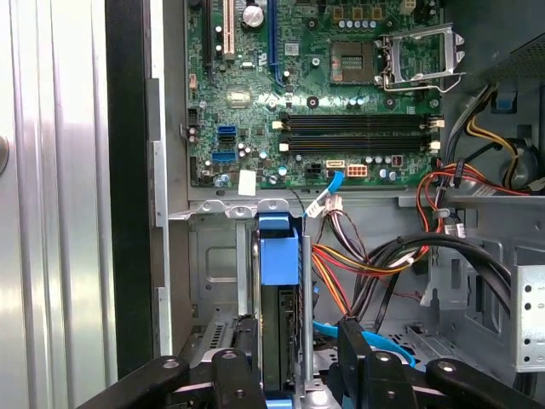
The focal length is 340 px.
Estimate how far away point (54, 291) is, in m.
0.34
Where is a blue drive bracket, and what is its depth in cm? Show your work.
Pixel: (278, 238)
Edges: (277, 214), (280, 285)
Span in the image = √((280 - 277)² + (285 - 214)²) = 71 px
Actual span ≈ 4.0 cm
Depth = focal length × actual span / span in the image = 340 × 4.0 / 71 = 19.2 cm
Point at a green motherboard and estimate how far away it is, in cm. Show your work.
Pixel: (288, 106)
Edges: (188, 94), (439, 94)
Span in the image = 439 - 188 = 251 px
Actual span ≈ 24.1 cm
Depth = focal length × actual span / span in the image = 340 × 24.1 / 251 = 32.6 cm
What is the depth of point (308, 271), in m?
0.20
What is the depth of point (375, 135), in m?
0.32
